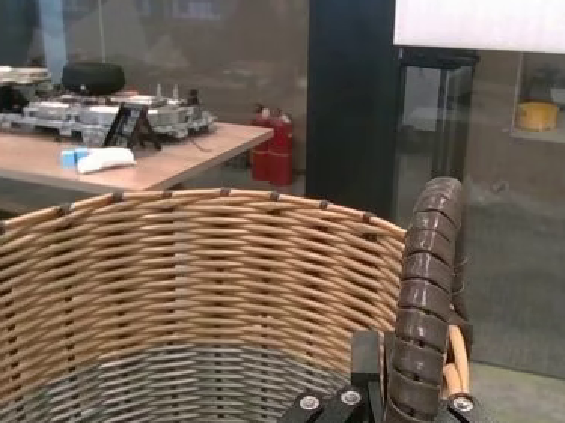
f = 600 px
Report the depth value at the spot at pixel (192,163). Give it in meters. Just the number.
1.510

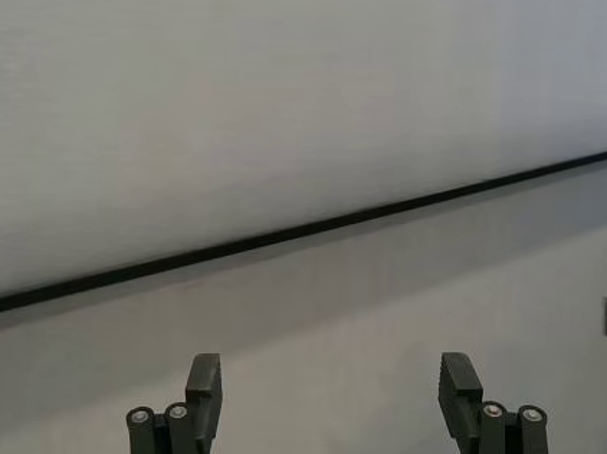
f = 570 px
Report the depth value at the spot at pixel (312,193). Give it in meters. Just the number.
0.527

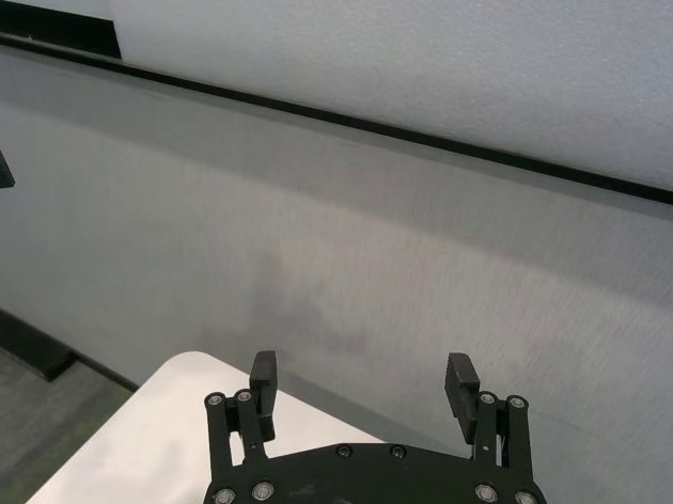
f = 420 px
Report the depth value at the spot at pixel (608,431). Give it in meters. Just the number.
0.524

